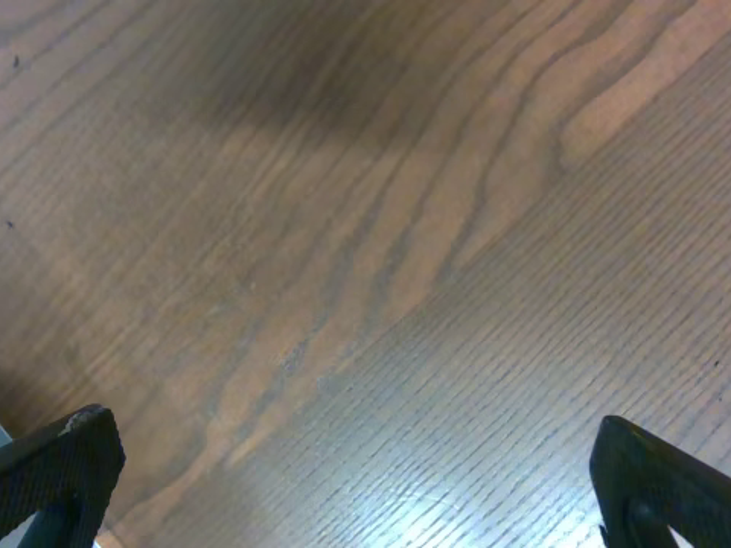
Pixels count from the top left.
how far away is the point at 317,152 from the camera in this shot
Use millimetres.
approximately 241 mm
What depth would a depth sensor at the camera report for the point at 526,378 (millimetres)?
approximately 234 mm
I'm wondering how far the point at 23,192 is from the point at 317,152. Use millimetres.
approximately 163 mm
How long would a straight line from the point at 346,399 to the point at 689,283 be (millimetres)?
approximately 166 mm
What depth would a depth sensor at the camera report for the point at 210,300 (millimetres)?
approximately 249 mm
From this vantage point, how far off is the point at 346,399 (millimetres)?
approximately 243 mm
depth from camera for the point at 689,283
Use millimetres.
approximately 226 mm
